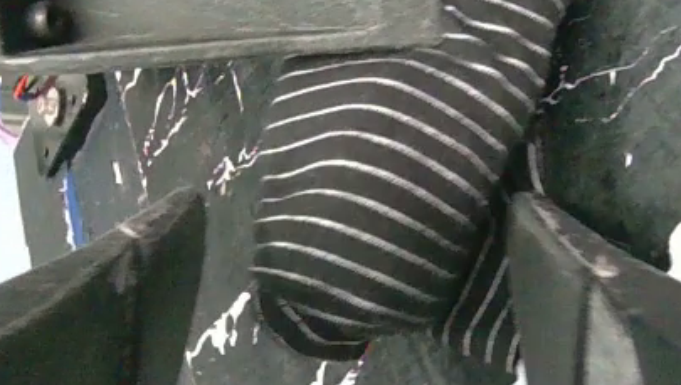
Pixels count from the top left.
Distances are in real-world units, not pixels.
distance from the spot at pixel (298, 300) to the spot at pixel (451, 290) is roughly 29 millimetres
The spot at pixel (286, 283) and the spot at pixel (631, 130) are 71 millimetres apart.
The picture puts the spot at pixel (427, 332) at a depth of 175 millimetres.
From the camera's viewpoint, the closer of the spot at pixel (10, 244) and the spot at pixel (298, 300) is the spot at pixel (298, 300).
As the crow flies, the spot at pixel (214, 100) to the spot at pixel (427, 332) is 124 millimetres.
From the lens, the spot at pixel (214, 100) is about 259 millimetres away.
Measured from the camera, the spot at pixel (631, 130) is 135 millimetres away.
